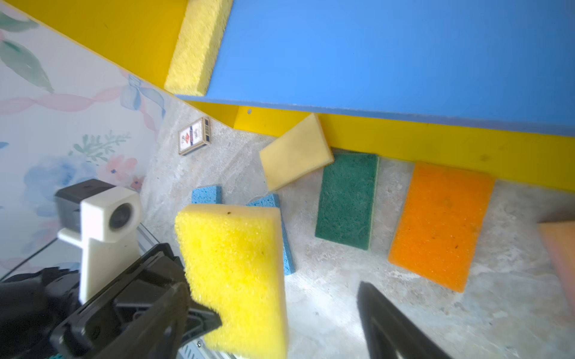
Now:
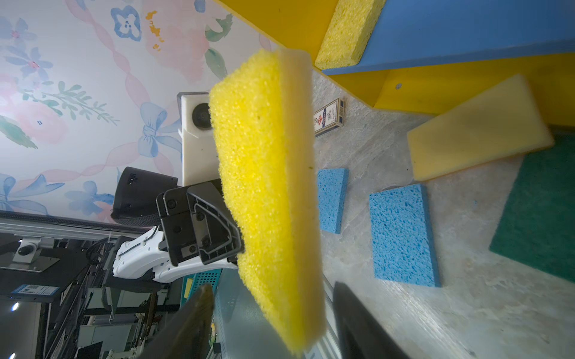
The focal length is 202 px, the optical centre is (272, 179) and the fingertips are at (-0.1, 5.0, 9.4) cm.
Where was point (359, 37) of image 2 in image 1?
[202, 71]
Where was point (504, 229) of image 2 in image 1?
[320, 220]
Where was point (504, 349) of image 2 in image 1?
[331, 301]
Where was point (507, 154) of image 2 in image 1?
[315, 168]
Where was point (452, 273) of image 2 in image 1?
[300, 258]
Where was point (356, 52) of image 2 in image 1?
[201, 85]
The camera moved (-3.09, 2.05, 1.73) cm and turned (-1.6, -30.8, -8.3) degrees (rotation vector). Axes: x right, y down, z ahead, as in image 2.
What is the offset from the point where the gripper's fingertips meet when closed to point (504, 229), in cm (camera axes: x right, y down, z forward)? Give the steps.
In image 1: (320, 220)
Lens distortion: small
Corrected for the turn = (320, 220) rotated by (1.6, 30.8, 8.3) degrees = (457, 245)
Shift in x = 457 - 504 = -47 px
Pixels from centre = 457 - 272 = 185 px
Depth = (focal length · move right - pixels from centre · move ahead) / shift = (202 · (-3.09) - 185 · 1.73) / (-47) = (-624.18 - 320.05) / (-47) = -944.23 / (-47) = 20.1 cm
Right of the camera ≈ 23.2 cm
Down from the camera ≈ 4.7 cm
Offset = (right, down, depth) - fingertips = (23.2, 4.7, 20.1) - (-0.1, 5.0, 9.4) = (23.3, -0.3, 10.7) cm
Would the fingertips close on that exact spot? no
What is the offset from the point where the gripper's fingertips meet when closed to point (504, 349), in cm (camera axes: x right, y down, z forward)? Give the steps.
In image 1: (331, 301)
Lens distortion: small
Corrected for the turn = (331, 301) rotated by (1.6, 30.8, 8.3) degrees = (456, 355)
Shift in x = 456 - 504 = -48 px
Pixels from centre = 456 - 272 = 184 px
Depth = (focal length · move right - pixels from centre · move ahead) / shift = (202 · (-3.09) - 184 · 1.73) / (-48) = (-624.18 - 318.32) / (-48) = -942.5 / (-48) = 19.6 cm
Right of the camera ≈ 22.7 cm
Down from the camera ≈ 15.4 cm
Offset = (right, down, depth) - fingertips = (22.7, 15.4, 19.6) - (-0.1, 5.0, 9.4) = (22.8, 10.4, 10.2) cm
Would the fingertips close on that exact spot? no
